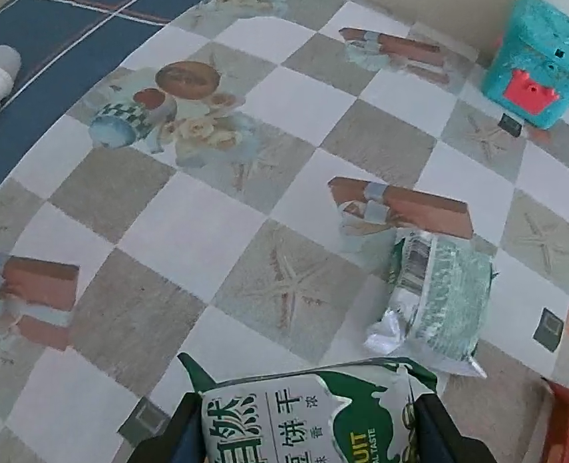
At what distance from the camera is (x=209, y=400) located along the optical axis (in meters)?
0.103

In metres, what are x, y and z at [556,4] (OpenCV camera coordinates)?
(0.232, -0.215, 0.264)

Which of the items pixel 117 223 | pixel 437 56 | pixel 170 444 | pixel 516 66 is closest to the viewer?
pixel 170 444

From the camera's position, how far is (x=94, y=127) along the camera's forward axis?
0.268 m

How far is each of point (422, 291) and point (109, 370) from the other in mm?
167

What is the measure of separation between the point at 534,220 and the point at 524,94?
4.40 inches

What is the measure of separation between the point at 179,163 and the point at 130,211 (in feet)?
0.145

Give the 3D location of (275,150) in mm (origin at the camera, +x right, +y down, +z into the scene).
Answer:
(-6, -53, 264)

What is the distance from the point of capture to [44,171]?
249 mm

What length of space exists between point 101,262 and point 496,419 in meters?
0.243

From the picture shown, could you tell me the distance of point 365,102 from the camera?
291 mm

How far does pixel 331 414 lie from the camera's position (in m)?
0.100

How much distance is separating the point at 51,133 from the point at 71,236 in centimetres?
9.7

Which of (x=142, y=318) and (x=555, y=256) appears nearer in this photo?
(x=142, y=318)

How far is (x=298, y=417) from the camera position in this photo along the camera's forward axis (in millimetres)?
100

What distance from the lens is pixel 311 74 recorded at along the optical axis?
11.92 inches

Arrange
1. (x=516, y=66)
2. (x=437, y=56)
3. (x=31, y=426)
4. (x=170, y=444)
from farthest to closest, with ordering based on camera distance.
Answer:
(x=437, y=56)
(x=516, y=66)
(x=31, y=426)
(x=170, y=444)

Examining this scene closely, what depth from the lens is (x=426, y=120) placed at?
0.947 ft

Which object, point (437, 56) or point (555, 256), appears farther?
point (437, 56)

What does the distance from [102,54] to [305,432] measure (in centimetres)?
34.1

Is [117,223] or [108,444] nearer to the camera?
[108,444]

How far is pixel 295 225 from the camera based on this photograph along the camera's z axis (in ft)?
0.780

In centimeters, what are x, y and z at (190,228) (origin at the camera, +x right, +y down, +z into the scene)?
(-5.4, -0.3, 23.3)
